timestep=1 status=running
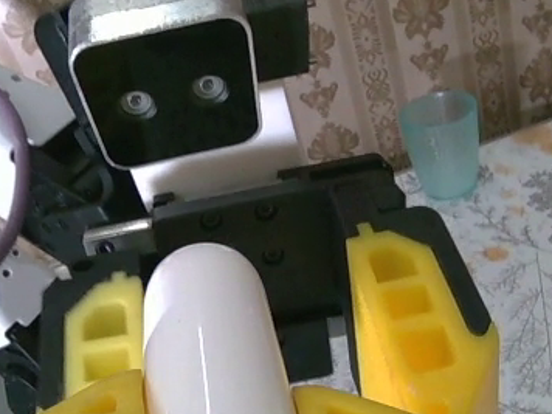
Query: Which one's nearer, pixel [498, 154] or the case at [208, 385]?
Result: the case at [208, 385]
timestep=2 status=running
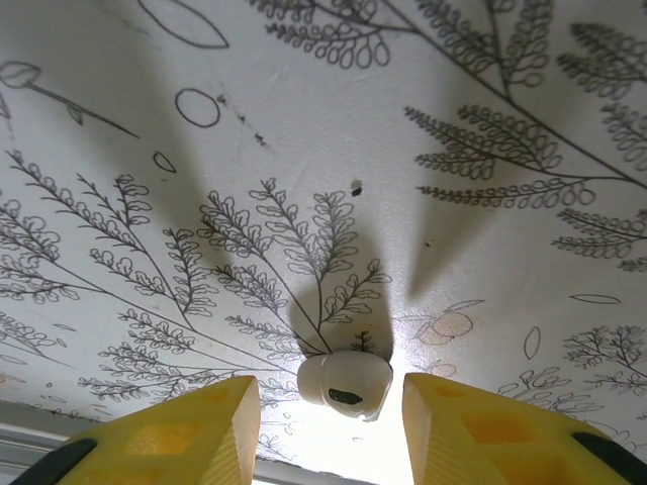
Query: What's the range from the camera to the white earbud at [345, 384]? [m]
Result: 0.094 metres
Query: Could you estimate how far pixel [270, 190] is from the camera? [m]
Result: 0.066 metres
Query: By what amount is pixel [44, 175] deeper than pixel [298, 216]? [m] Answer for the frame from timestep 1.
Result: 0.103 metres
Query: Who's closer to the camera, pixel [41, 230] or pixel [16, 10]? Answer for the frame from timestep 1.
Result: pixel [41, 230]
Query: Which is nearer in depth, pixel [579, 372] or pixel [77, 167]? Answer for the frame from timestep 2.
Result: pixel [77, 167]
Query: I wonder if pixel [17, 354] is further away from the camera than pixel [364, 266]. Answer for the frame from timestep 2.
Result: yes
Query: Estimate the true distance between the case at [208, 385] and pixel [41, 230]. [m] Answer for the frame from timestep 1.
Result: 0.254 metres
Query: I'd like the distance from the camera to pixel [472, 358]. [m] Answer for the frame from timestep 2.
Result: 0.099 metres
